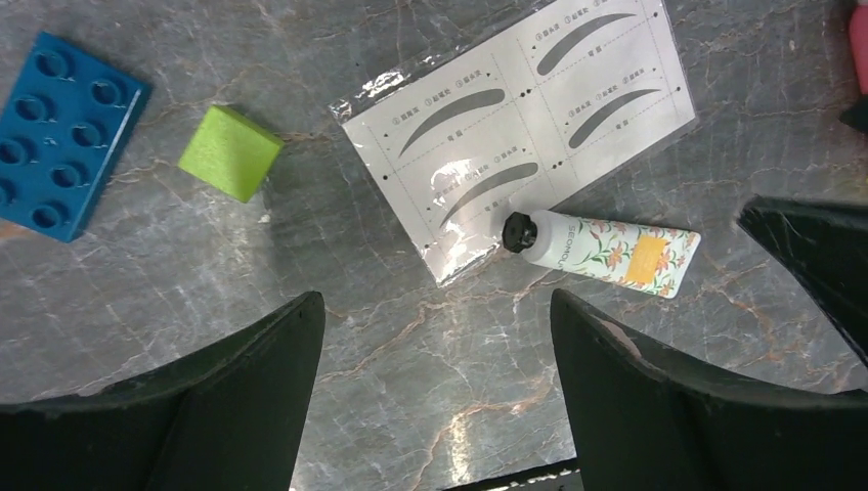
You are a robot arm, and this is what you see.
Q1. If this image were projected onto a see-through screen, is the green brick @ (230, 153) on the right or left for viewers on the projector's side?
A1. left

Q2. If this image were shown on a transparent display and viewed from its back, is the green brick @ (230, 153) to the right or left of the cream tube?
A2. right

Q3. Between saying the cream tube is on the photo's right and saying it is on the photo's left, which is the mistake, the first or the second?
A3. the second

